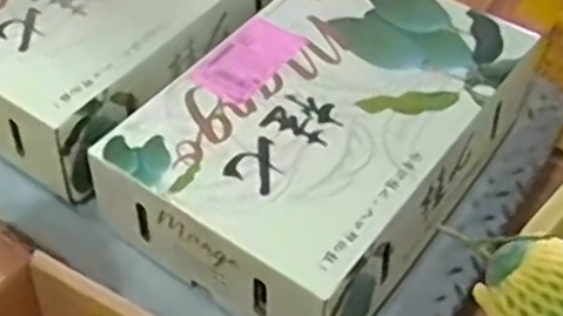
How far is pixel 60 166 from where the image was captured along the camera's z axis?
2.715ft

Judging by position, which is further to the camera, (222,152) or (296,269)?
(222,152)

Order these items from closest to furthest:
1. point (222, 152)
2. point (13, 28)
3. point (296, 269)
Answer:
point (296, 269), point (222, 152), point (13, 28)

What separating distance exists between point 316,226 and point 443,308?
7.91 inches

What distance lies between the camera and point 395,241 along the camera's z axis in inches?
32.64

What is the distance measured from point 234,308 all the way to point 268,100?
0.718 ft

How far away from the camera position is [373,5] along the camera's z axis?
3.136ft

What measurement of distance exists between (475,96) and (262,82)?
0.755 feet

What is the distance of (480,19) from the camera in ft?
3.038

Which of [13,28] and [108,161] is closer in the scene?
[108,161]

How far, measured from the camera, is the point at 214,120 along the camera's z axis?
2.631 ft

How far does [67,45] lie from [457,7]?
1.528 ft

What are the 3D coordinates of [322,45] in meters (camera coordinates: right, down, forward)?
(0.048, -0.131, 0.899)

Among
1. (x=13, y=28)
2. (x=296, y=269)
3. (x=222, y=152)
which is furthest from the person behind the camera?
(x=13, y=28)

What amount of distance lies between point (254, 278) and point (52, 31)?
390mm

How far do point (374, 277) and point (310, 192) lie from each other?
0.102m

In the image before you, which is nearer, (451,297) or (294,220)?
(294,220)

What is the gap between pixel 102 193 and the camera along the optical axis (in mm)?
805

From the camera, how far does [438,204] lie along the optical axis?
826 mm

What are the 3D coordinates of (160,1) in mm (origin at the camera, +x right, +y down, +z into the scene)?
(-145, -188, 932)

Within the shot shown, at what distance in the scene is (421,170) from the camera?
771 mm

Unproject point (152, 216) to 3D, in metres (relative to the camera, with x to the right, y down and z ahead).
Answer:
(-0.127, 0.057, 0.770)

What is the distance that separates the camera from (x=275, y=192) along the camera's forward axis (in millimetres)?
743
